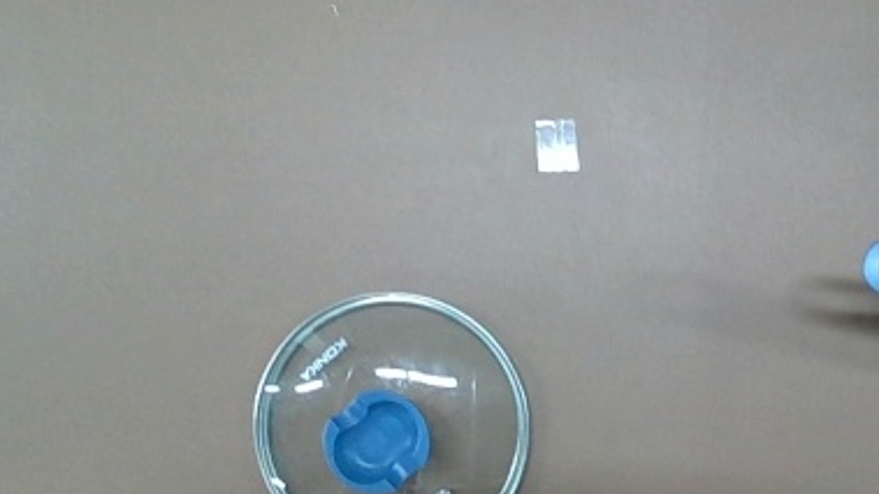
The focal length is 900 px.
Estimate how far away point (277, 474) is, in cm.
56.7
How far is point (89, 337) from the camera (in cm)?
56.5
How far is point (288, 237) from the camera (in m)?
0.558
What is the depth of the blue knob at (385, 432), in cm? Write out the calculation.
Physical size ≈ 6.0 cm
Edge pixels: (339, 478), (413, 405)
Size in pixels = √((413 - 339)² + (478 - 405)²) = 104 px
Depth = focal length × physical size / size in pixels = 900 × 6.0 / 104 = 51.9 cm
